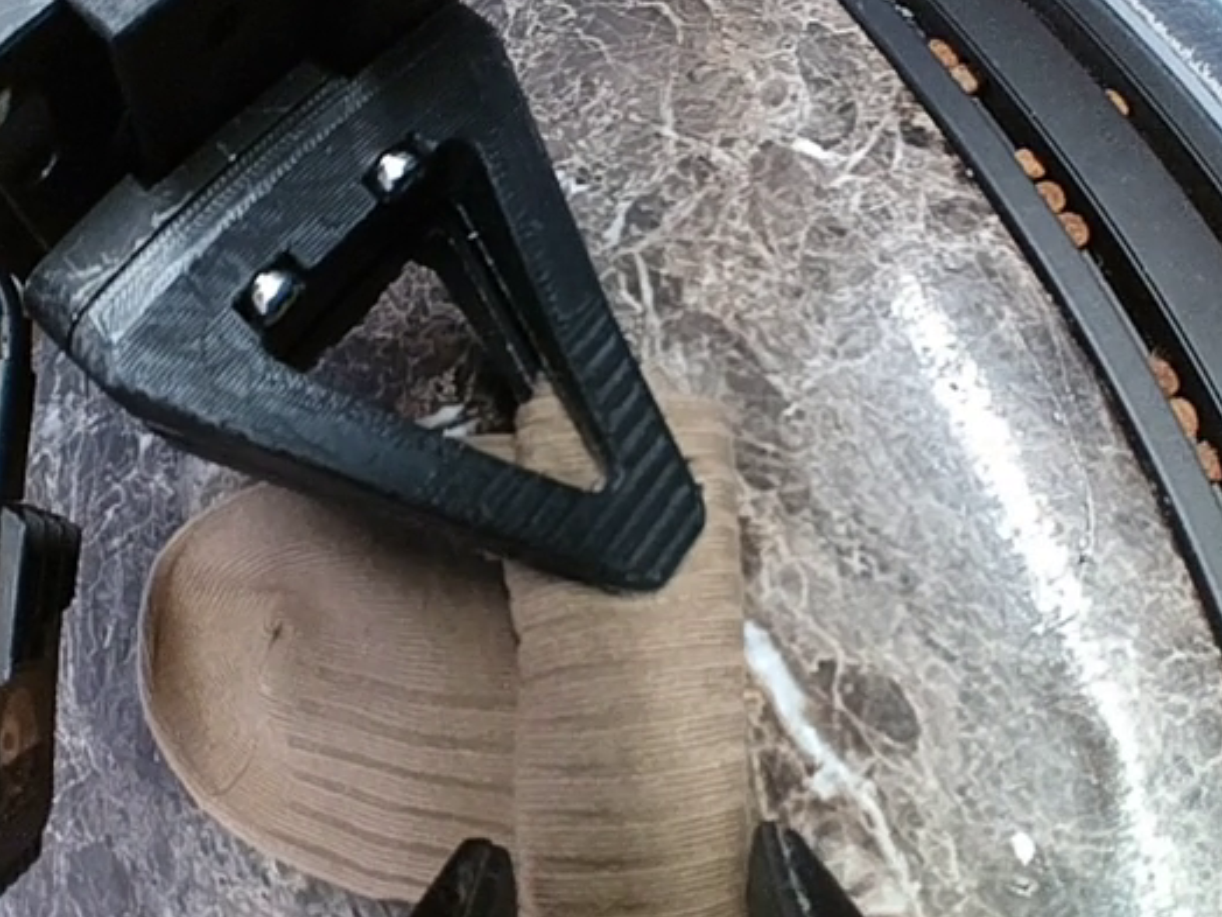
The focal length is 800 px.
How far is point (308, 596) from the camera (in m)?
0.14
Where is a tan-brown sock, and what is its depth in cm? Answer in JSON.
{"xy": [635, 808], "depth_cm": 10.0}
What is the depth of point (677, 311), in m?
0.15
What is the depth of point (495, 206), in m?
0.10
